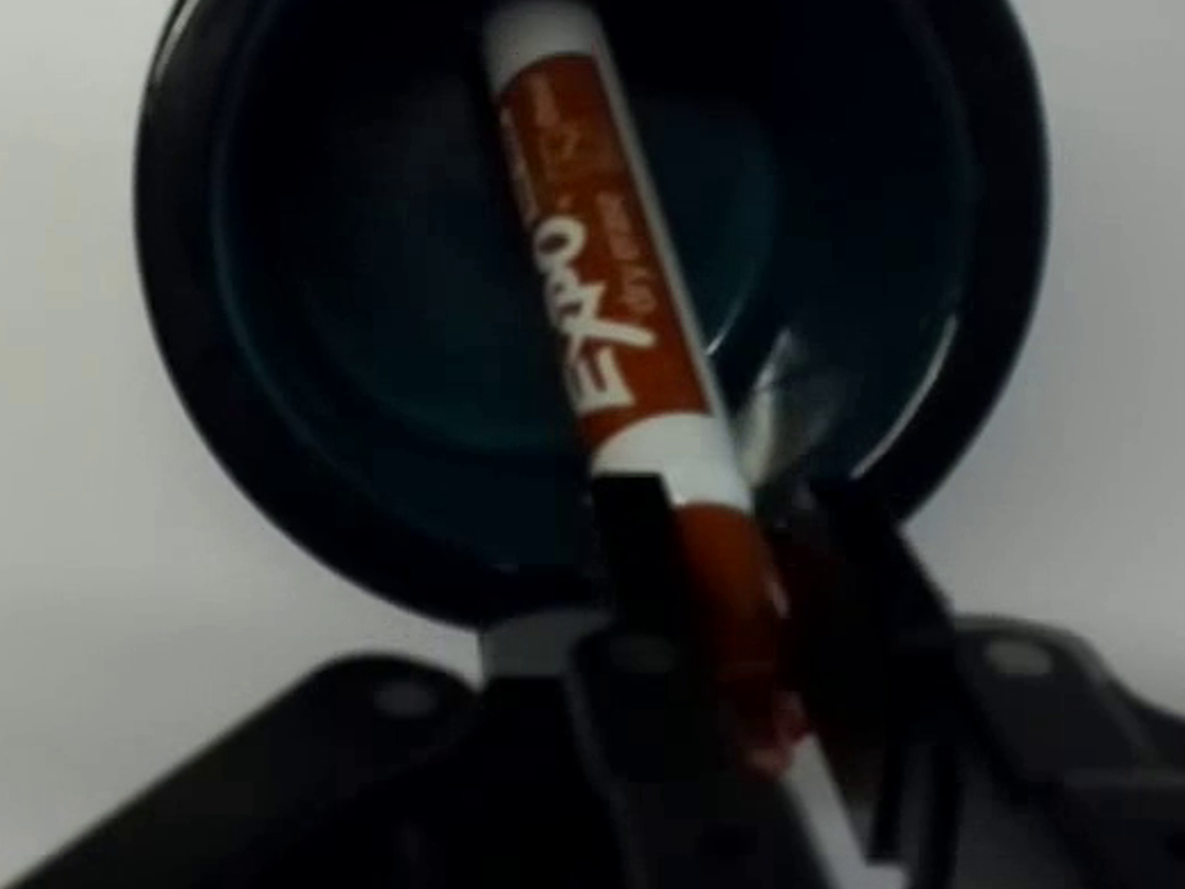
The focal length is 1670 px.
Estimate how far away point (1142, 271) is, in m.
0.28
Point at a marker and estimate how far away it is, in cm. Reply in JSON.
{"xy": [637, 369], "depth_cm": 18.4}
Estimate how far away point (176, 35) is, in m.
0.18
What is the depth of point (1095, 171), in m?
0.28
